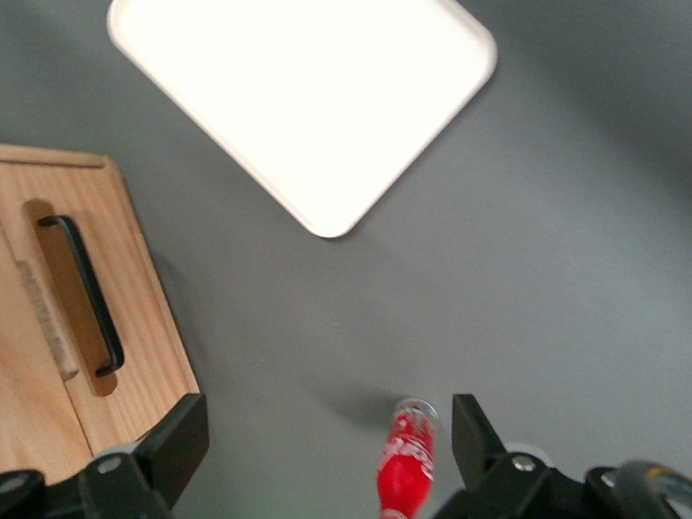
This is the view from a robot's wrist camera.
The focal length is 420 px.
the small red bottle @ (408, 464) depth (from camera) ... 39 cm.
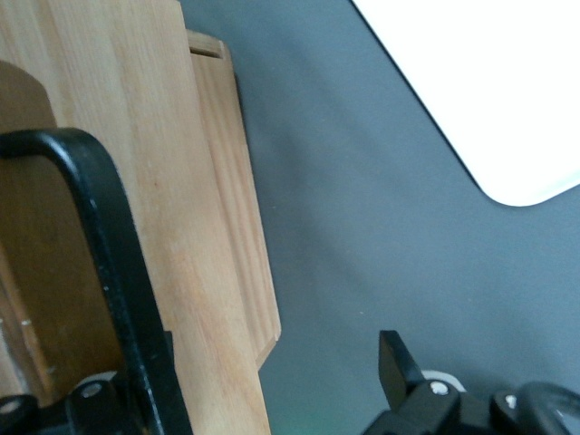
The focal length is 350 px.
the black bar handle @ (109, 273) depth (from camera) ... 10 cm.
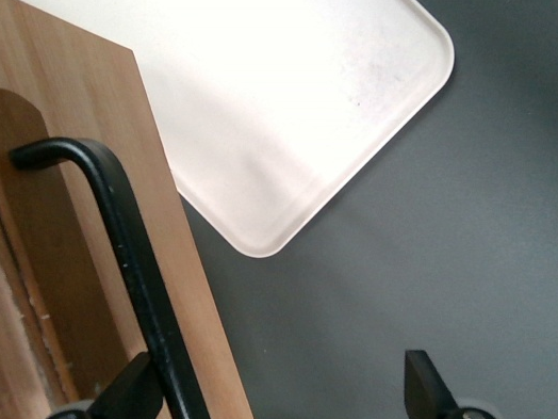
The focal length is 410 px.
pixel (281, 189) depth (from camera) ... 39 cm.
